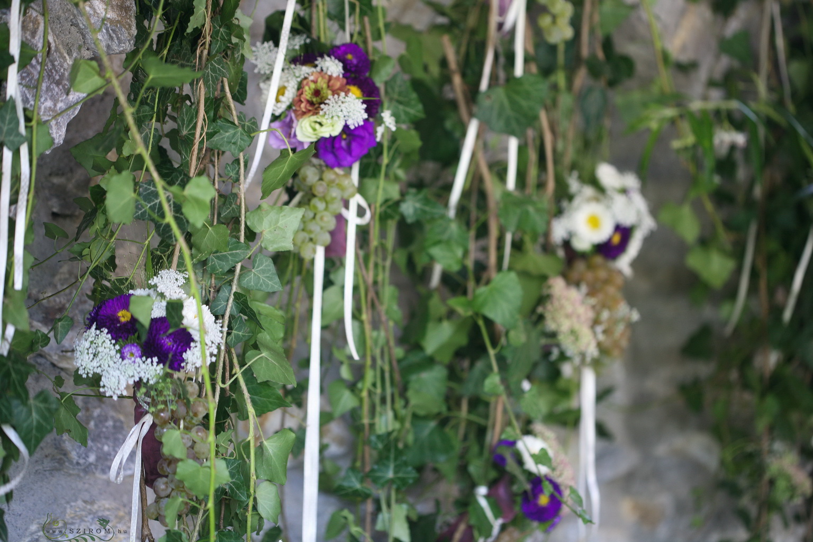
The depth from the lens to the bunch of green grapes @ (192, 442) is 64.5 centimeters.
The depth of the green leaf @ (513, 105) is 87.5 centimeters.
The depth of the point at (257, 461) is 68.4 centimeters.
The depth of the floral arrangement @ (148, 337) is 61.2 centimeters.
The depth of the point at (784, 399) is 120.4 centimeters.
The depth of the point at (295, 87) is 72.7 centimeters.
